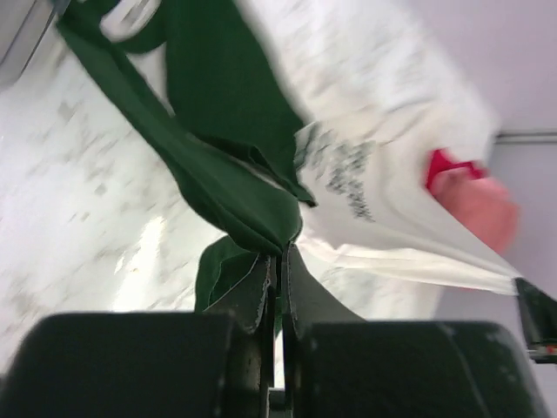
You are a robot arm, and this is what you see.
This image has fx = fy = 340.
Depth comparison between the point at [533, 182] and the point at [54, 156]: which is farther? Reply in plain English.
Comparing how far the point at [533, 182] and the point at [54, 156] are from the camera, the farther is the point at [533, 182].
Is distance camera to the point at [487, 239] smaller than 40 inches?
yep
What's the spatial distance between the point at [533, 182] and the point at [54, 156]? I need it in inches. No need to be exact. Reply in plain English.
The actual distance between the point at [533, 182] and the point at [54, 156] is close to 37 inches.
Distance of the point at [1, 199] from the lens? I need it in inches. No need to be exact. Reply in plain English.
From the look of it, the point at [1, 199] is 13 inches from the camera.
